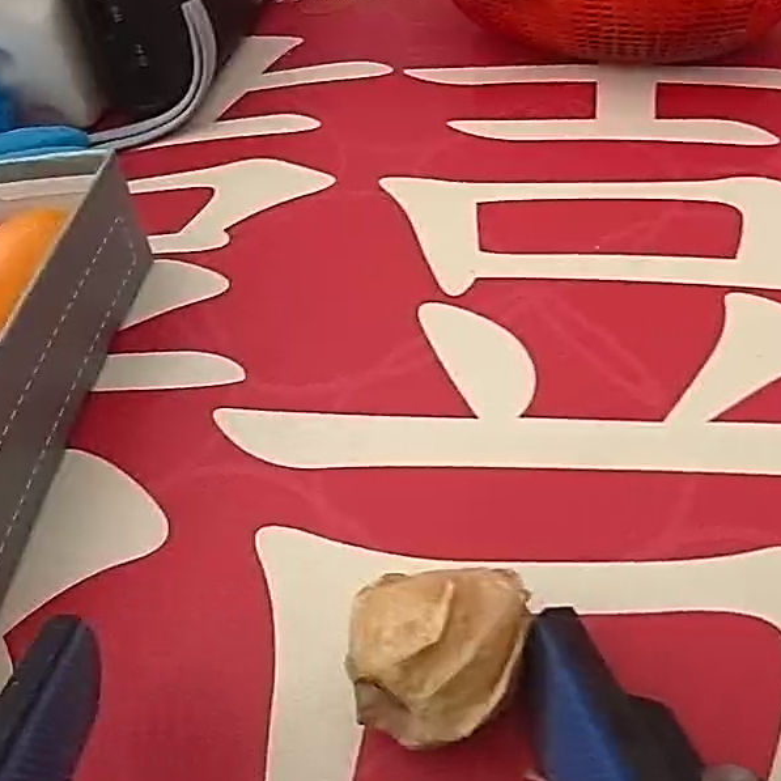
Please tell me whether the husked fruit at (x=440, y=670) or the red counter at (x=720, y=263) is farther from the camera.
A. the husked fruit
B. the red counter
B

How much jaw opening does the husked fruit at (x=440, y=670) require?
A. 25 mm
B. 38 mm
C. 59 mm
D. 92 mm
A

